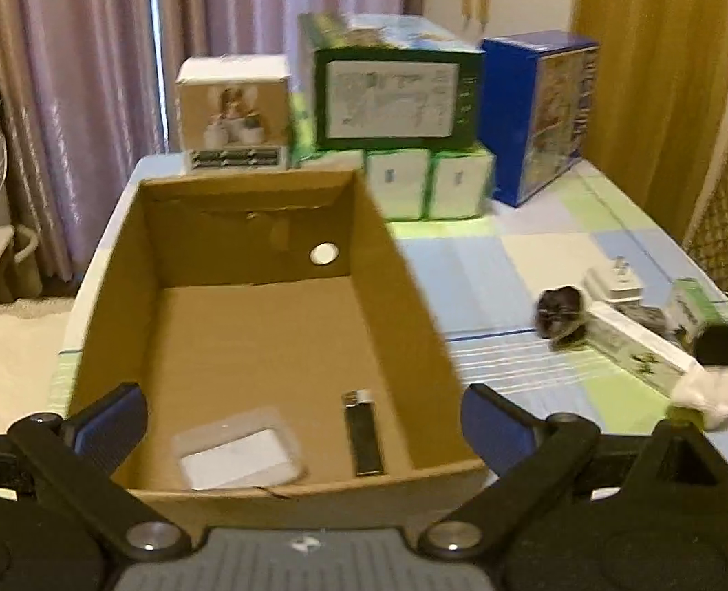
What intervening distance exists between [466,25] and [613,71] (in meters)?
0.458

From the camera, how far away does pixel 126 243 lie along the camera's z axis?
0.387m

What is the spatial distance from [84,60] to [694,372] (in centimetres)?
170.0

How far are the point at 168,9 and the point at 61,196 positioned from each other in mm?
745

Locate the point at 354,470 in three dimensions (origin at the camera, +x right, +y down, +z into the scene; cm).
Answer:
(-0.5, 13.2, 37.2)

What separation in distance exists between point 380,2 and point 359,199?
125.4 centimetres

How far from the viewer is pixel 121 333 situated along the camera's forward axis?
0.354m

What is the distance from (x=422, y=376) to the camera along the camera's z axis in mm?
343

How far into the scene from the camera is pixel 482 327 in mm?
517

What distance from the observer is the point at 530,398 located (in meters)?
0.445

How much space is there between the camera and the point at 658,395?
446 mm

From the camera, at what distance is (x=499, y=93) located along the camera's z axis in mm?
643

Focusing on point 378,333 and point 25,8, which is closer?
point 378,333

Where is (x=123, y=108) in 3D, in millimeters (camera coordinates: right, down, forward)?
(-758, -595, 1433)

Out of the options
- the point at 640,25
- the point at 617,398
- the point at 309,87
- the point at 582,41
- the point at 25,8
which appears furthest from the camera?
the point at 25,8

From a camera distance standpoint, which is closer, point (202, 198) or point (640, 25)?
point (202, 198)

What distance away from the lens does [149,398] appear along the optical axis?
0.402 meters
